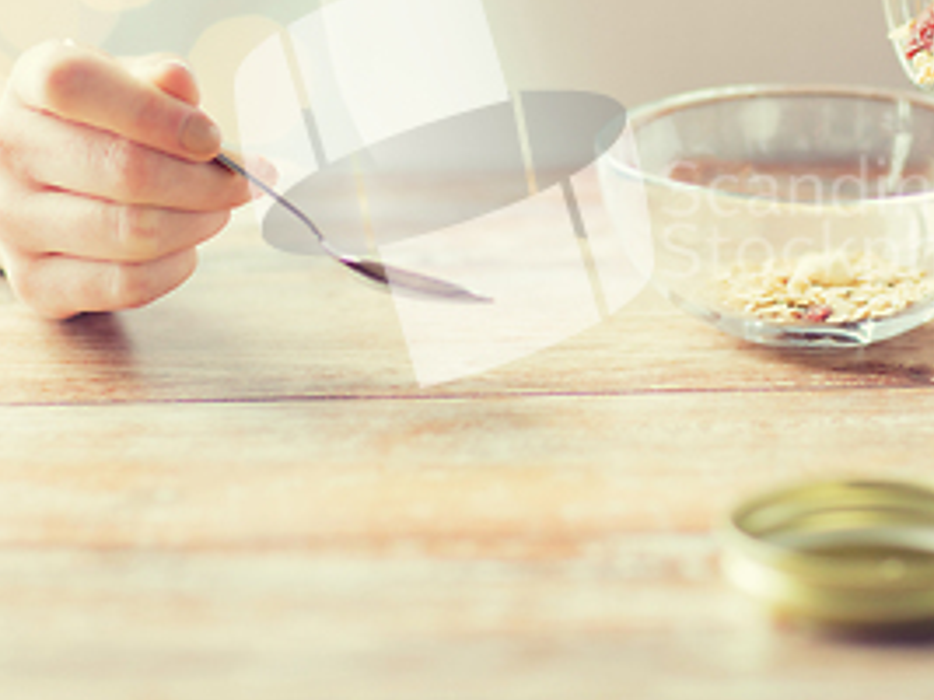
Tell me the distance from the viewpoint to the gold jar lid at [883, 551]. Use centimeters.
52.8 cm, roughly.

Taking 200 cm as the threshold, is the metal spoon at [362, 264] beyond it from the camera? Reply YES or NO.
NO

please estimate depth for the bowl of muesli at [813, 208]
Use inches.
Maybe 26.3 in.

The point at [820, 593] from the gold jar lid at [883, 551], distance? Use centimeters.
I get 3.4 cm.

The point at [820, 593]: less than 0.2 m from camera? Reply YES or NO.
NO

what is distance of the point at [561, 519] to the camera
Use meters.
The point at [561, 519] sits about 0.561 m away.

